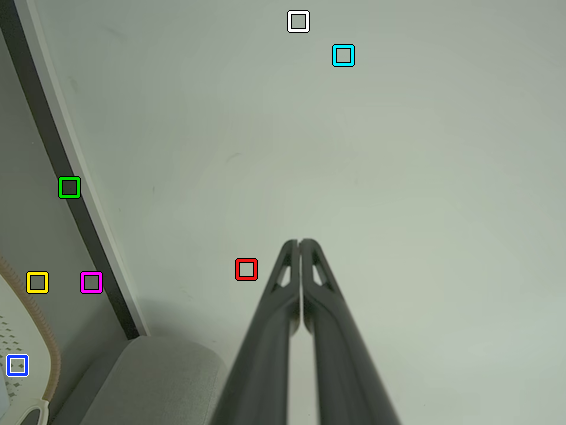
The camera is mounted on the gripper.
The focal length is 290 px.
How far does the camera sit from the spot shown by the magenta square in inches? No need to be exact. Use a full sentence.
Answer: The spot shown by the magenta square is at a depth of 28 in.
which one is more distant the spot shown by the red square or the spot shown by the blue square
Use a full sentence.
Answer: Ranking the spot shown by the red square and the spot shown by the blue square by depth, the farther comes out as the spot shown by the red square.
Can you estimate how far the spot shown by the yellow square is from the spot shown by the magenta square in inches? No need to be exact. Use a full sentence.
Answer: A string stretched from the spot shown by the magenta square to the spot shown by the yellow square would measure 6 in.
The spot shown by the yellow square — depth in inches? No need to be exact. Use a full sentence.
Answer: Along the camera's viewing axis, the spot shown by the yellow square is 22 in out.
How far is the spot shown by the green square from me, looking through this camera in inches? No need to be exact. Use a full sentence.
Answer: The distance from the camera to the spot shown by the green square is 24 in.
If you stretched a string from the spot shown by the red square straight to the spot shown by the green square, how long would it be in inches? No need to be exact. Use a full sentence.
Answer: The real-world distance between the spot shown by the red square and the spot shown by the green square is approximately 17 in.
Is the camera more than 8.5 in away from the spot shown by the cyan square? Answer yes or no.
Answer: Yes
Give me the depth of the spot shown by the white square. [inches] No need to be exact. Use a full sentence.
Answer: Seen from the camera, the spot shown by the white square lies at a depth of 18 in.
